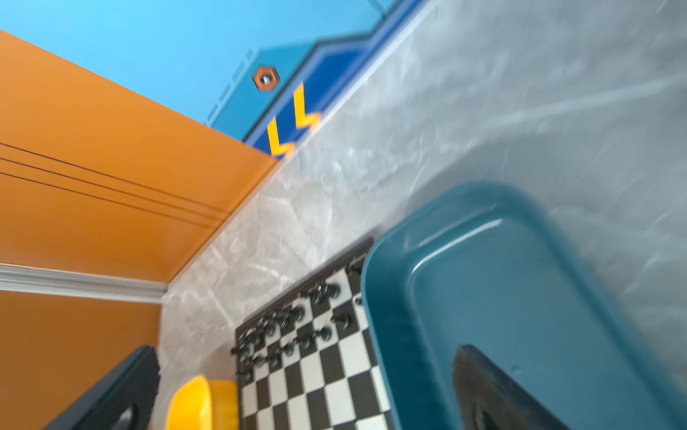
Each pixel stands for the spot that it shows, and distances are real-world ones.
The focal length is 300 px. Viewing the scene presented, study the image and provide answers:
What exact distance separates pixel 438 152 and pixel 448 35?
0.496 ft

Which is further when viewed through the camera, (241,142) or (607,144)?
(241,142)

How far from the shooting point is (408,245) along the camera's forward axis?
32.2 centimetres

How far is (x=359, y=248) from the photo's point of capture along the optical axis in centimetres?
38.4

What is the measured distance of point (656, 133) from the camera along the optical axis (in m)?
0.250

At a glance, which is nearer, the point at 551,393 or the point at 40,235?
the point at 551,393

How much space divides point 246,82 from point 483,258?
0.418 metres

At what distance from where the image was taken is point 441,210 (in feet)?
0.935

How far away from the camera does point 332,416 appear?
355 millimetres

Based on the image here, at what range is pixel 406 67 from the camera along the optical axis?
1.404 feet

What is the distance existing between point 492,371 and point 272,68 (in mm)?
494

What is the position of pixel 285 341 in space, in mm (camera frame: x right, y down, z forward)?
(-84, 165, 433)

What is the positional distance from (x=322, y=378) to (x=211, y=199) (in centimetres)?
46.1

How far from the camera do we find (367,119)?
45.7 centimetres

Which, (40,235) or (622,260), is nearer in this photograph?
(622,260)

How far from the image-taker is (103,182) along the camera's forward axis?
1.795ft

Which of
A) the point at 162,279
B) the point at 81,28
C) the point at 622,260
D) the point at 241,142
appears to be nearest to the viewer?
the point at 622,260

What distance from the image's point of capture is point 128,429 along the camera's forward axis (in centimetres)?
7.9

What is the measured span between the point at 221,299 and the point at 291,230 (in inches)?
9.64

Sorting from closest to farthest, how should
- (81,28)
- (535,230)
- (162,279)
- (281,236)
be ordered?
(535,230), (81,28), (281,236), (162,279)

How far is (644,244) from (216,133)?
0.560 metres

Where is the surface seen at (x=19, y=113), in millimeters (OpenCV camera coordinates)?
(-507, -147, 400)

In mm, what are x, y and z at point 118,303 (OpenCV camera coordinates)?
(-644, 238, 811)
